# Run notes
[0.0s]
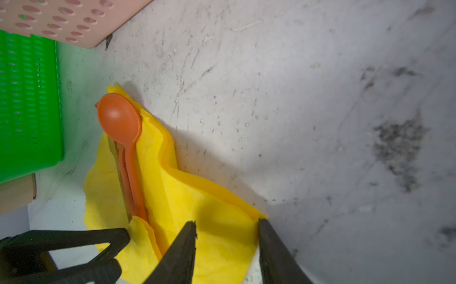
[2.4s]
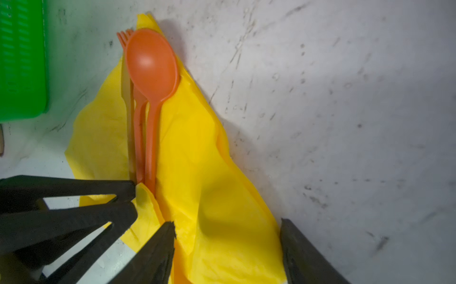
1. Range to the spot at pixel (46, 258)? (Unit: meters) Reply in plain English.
Estimated at 0.115 metres.
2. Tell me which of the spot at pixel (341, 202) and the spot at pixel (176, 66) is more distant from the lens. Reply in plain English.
Probably the spot at pixel (176, 66).
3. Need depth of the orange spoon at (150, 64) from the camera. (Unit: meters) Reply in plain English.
Depth: 0.111 metres.
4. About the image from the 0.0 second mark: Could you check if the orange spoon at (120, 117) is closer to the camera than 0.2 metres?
yes
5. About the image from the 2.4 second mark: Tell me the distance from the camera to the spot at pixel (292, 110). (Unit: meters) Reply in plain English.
0.089 metres or so.
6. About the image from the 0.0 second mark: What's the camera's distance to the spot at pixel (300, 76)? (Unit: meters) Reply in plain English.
Somewhere near 0.082 metres.
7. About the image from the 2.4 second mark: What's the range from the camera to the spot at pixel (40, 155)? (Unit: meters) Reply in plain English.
About 0.247 metres from the camera.
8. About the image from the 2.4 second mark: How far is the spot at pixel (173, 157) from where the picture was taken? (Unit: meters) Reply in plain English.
Around 0.123 metres.
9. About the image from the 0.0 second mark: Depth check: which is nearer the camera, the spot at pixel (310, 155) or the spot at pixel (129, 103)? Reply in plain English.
The spot at pixel (310, 155) is closer to the camera.
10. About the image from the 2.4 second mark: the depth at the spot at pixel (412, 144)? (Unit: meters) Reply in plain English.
It's roughly 0.070 metres from the lens.
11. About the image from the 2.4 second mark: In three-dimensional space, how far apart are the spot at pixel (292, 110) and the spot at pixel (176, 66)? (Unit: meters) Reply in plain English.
Straight line: 0.081 metres.
